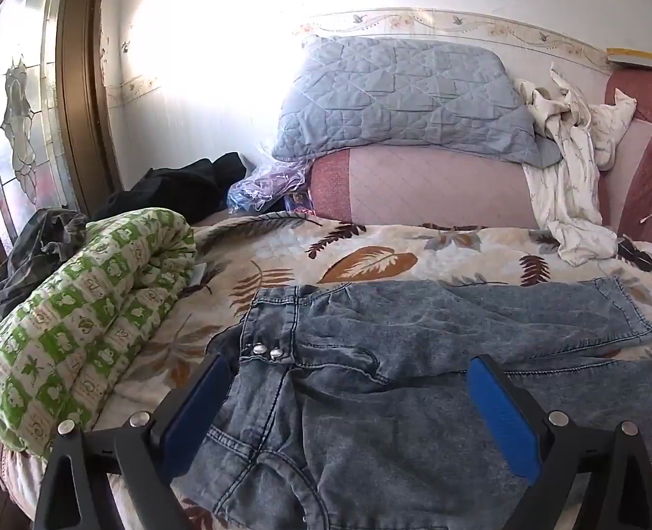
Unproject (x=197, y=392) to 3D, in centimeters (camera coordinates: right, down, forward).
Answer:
(-4.3, 4.1, 8.4)

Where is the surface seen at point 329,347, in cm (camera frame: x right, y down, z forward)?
(0.4, 9.0, 31.4)

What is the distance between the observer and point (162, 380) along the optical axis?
0.305 meters

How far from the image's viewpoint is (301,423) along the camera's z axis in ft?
0.751

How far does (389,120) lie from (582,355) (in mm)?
549

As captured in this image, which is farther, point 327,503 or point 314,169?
point 314,169

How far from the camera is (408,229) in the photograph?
1.960 feet

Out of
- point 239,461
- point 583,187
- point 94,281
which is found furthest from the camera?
point 583,187

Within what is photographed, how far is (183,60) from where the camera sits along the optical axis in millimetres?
772

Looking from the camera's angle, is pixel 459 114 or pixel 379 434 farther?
pixel 459 114

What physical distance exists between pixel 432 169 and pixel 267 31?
2.244 feet

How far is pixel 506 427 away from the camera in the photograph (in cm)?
7.0

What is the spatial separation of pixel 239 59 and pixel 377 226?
0.722 m

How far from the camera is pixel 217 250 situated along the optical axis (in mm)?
572

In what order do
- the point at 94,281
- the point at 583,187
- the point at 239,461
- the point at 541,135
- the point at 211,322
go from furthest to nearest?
1. the point at 541,135
2. the point at 583,187
3. the point at 211,322
4. the point at 94,281
5. the point at 239,461

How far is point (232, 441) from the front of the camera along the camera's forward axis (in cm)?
21.2

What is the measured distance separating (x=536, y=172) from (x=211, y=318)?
713 mm

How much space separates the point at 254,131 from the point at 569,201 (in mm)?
921

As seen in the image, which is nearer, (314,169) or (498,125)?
(498,125)

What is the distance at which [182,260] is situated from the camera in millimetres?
477

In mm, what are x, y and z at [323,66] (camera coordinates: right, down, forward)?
(-15, -484, 600)

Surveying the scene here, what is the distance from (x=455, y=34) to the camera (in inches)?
23.96

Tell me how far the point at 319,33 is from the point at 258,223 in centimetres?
62.7
